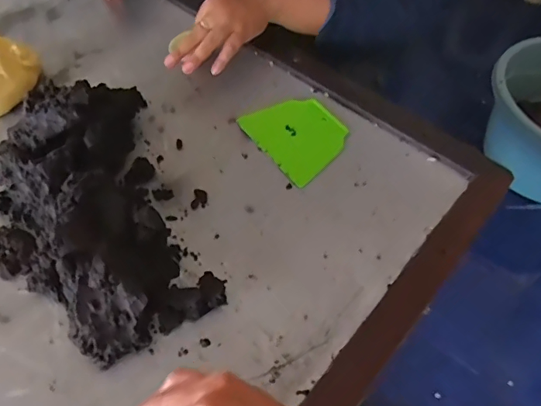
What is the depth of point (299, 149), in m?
0.602
